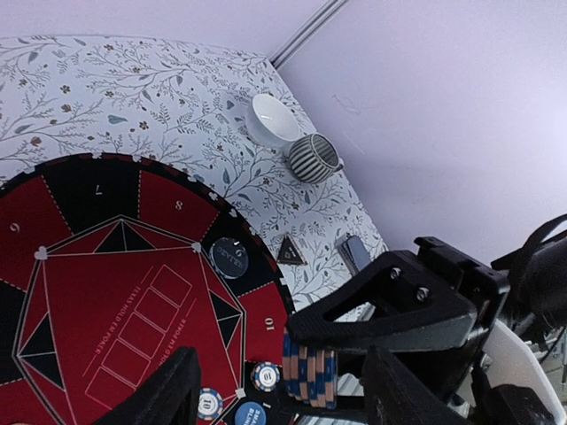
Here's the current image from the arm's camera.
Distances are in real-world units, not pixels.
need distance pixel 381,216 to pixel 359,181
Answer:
Around 119 millimeters
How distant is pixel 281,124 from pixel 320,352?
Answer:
Around 557 millimeters
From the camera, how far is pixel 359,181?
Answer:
Around 836 millimeters
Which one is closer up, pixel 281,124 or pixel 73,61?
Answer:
Pixel 73,61
